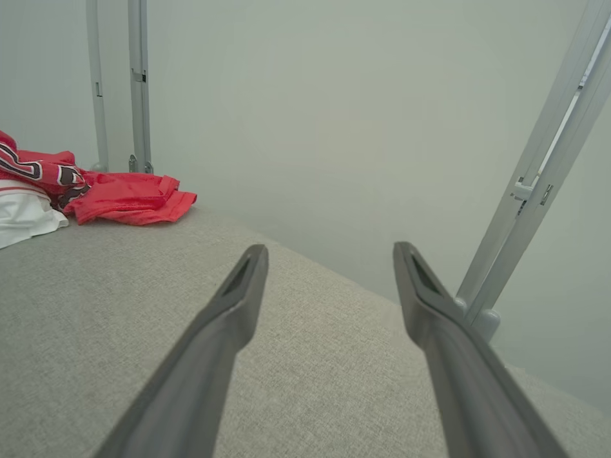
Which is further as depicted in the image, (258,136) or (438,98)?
(258,136)

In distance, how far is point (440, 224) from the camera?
1.912 feet

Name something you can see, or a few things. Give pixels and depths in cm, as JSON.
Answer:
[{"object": "garment", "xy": [4, 177], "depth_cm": 34.3}]

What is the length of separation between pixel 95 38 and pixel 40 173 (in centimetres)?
64.3

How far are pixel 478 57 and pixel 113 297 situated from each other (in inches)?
23.04

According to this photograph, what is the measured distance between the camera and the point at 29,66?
69.8cm

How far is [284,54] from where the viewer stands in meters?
0.66

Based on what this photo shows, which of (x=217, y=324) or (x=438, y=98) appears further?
(x=438, y=98)

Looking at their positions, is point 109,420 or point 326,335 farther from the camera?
point 326,335

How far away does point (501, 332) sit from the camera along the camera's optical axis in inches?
22.87

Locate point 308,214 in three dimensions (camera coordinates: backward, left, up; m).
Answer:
(-0.740, -0.007, 0.034)

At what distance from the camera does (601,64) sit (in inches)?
15.91

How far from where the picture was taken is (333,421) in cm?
21.1

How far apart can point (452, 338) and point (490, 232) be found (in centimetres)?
55.2

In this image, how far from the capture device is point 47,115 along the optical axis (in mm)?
764

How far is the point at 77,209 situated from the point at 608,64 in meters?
0.72

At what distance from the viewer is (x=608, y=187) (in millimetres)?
435

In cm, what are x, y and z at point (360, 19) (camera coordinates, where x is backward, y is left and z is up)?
(-55.9, -9.9, 37.8)
